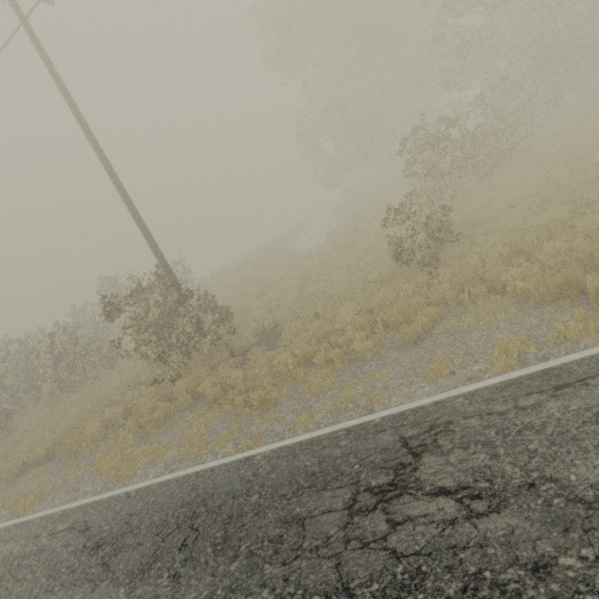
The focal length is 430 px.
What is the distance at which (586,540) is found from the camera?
377 cm

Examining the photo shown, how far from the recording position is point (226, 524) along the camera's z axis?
608 cm

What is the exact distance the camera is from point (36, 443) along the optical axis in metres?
13.2

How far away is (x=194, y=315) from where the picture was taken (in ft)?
43.9

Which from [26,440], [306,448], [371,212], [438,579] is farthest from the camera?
[371,212]

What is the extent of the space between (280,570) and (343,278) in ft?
33.4

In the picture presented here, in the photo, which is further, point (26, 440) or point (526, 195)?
point (26, 440)

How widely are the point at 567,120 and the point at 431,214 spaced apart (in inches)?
493

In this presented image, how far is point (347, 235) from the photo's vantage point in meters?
20.2

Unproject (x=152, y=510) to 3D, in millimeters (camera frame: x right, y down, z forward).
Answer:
(-2528, 3610, 7303)

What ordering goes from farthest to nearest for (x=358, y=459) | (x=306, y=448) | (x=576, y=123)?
1. (x=576, y=123)
2. (x=306, y=448)
3. (x=358, y=459)

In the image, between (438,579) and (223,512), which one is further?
(223,512)

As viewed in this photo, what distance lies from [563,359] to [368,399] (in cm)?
306

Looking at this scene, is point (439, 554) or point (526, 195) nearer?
point (439, 554)

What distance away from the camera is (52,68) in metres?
11.8

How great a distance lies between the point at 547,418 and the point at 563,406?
0.87ft

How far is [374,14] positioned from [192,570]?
105 feet

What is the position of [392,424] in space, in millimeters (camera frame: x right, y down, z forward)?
(1382, 1867, 6457)

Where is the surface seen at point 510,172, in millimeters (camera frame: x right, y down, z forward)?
(8239, -4985, 16958)

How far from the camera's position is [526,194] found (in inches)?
545

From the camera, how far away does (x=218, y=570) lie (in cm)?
536

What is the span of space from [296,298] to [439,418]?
865 cm

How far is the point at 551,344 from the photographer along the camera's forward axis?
6629mm
